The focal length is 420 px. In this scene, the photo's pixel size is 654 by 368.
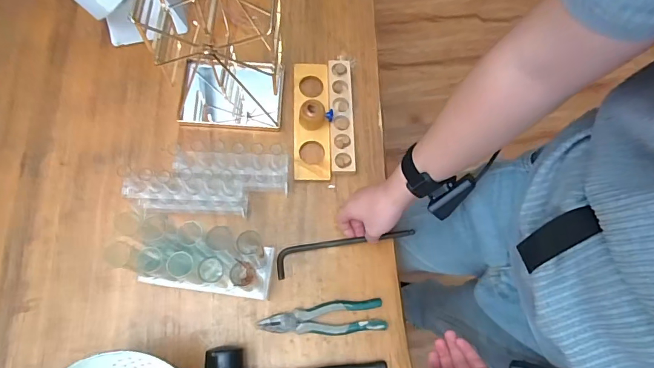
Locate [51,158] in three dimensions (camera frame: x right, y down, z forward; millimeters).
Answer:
(-471, -44, 717)

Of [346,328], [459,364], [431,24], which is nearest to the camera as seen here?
[459,364]

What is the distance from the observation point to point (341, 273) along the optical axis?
0.694m

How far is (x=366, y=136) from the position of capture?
780 mm

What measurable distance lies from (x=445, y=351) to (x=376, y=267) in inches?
6.56

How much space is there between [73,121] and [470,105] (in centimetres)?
67.7

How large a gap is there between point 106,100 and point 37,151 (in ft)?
0.483

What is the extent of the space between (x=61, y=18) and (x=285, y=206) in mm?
570

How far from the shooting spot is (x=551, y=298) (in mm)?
416

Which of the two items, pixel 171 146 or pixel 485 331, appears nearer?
pixel 485 331

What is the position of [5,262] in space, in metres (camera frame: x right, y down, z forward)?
(-0.505, 0.123, 0.657)

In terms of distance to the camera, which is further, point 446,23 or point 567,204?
point 446,23

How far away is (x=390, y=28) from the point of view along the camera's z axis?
1761mm

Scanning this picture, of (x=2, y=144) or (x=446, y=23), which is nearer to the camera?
(x=2, y=144)

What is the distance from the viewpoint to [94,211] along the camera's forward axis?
699 millimetres

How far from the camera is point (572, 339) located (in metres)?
0.407

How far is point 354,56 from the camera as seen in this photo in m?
0.822

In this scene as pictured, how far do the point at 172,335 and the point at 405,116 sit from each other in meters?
1.211

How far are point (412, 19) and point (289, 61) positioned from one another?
1.197 metres

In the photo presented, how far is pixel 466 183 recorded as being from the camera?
550mm

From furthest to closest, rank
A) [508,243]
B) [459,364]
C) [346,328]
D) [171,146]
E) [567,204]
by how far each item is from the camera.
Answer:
[171,146] → [346,328] → [459,364] → [508,243] → [567,204]

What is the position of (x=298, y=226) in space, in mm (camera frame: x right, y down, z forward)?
(-49, 73, 719)

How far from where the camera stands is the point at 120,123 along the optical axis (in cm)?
75.0
